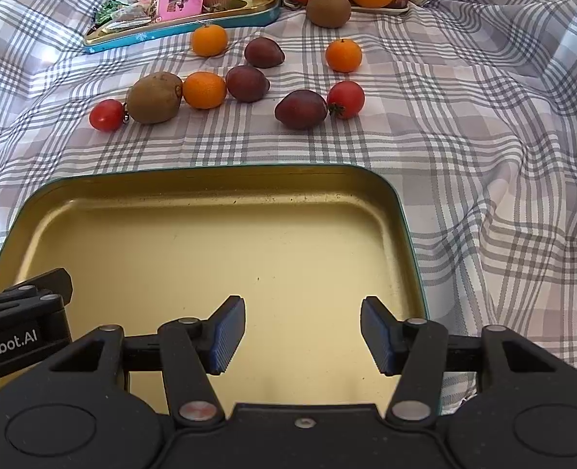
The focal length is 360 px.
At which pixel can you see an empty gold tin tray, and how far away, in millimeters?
[206,180], 278 millimeters

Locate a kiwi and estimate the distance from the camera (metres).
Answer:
(154,97), 0.301 metres

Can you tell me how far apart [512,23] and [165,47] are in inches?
17.46

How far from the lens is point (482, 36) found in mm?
400

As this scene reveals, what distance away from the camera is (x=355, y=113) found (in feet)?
0.988

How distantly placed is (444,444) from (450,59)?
17.22 inches

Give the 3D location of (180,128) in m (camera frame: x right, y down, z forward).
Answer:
(-0.103, -0.100, 0.321)

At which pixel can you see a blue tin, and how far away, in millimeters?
[187, 25], 413 millimeters

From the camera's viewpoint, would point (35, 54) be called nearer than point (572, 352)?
No

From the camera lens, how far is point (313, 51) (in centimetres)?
38.4

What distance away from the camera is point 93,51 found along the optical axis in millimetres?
428

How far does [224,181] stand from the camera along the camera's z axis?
0.279m

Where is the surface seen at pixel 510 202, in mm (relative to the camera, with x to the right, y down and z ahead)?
(177, -25, 249)

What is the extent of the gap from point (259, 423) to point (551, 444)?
0.051 meters

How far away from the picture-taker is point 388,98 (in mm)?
324

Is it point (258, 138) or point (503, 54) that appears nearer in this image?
point (258, 138)

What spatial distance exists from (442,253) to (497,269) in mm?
52

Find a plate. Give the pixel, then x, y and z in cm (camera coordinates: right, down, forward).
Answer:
[400, 11], at (16.1, -32.6, 43.8)

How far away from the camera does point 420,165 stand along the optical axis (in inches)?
10.92

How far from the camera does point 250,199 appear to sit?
0.281 meters

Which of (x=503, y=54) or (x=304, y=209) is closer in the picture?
(x=304, y=209)
